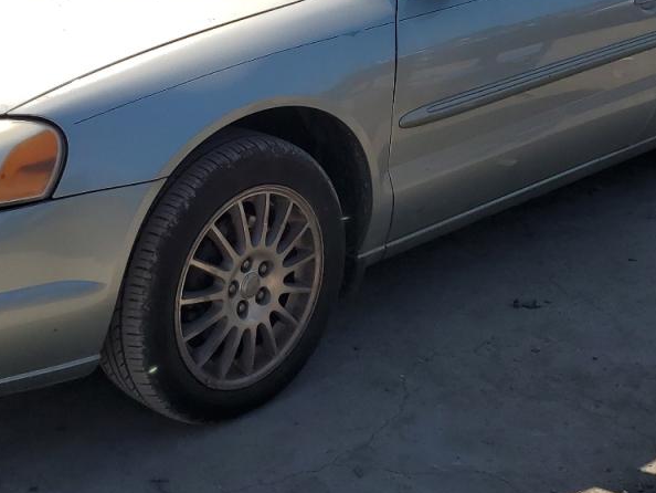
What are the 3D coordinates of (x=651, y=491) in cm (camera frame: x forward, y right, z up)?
(278, 74, -56)

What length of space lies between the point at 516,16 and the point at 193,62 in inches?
48.4

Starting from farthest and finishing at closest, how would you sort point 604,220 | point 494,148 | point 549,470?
point 604,220, point 494,148, point 549,470

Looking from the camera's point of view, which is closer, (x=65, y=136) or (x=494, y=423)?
(x=65, y=136)

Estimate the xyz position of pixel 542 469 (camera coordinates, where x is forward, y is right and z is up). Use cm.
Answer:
(285, 51, -53)

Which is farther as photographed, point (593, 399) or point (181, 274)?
point (593, 399)

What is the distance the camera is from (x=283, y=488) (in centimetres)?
270

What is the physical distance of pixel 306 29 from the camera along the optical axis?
2.88 metres

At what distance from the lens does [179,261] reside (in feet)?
8.51

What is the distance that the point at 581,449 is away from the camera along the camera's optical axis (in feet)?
9.66

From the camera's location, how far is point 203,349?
9.12 ft

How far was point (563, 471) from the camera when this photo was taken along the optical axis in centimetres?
285

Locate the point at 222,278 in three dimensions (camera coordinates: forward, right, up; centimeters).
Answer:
(275, -26, -8)

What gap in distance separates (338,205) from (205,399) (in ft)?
2.02

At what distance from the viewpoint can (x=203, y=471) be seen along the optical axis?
108 inches

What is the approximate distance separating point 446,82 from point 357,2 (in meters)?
0.38

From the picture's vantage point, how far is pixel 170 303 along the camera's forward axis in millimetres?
2604

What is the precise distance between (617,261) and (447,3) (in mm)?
1321

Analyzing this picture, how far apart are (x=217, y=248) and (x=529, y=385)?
1027 mm

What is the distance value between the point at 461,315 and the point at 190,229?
1303mm

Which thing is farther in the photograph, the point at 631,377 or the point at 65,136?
the point at 631,377

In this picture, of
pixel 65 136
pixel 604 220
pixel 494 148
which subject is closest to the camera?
pixel 65 136

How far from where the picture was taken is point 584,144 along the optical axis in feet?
12.9
